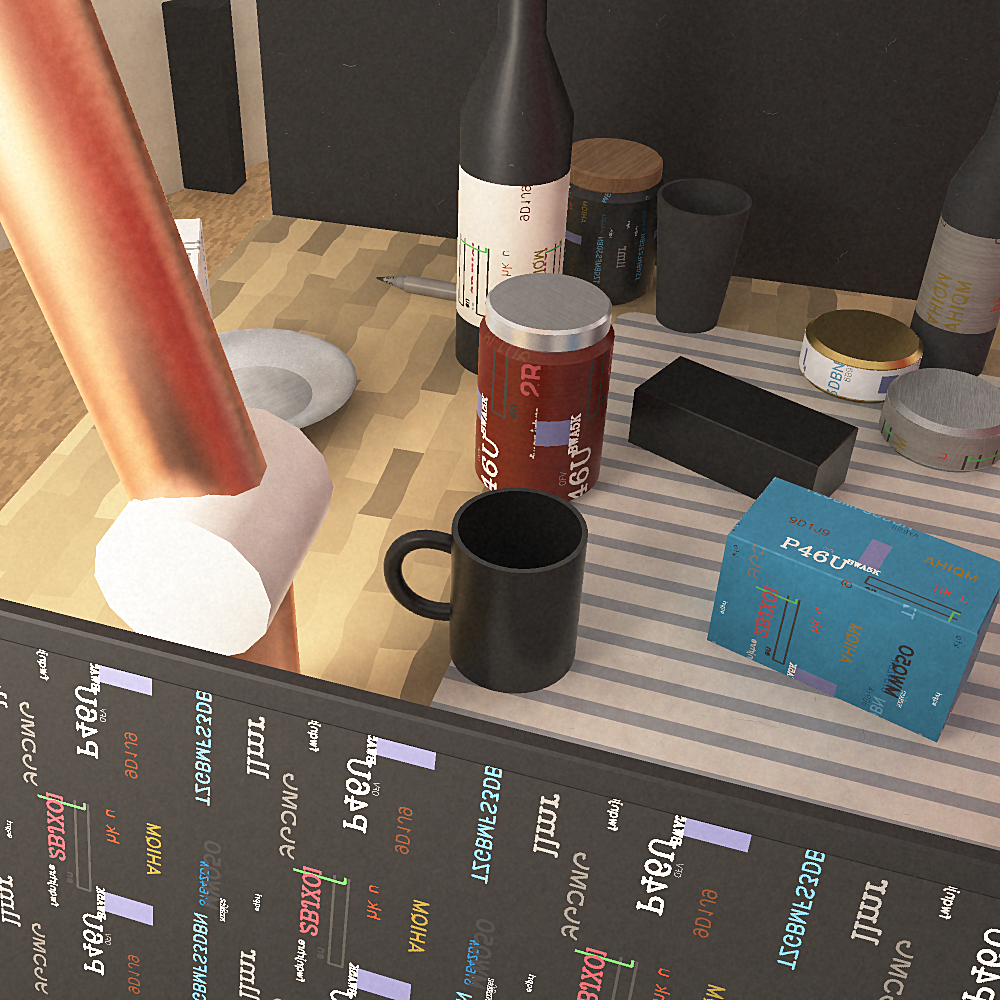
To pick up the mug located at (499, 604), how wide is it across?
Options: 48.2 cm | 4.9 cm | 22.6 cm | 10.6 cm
10.6 cm
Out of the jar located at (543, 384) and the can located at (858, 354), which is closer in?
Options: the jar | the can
the jar
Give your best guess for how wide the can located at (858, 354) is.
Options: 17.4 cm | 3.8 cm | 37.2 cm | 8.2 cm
8.2 cm
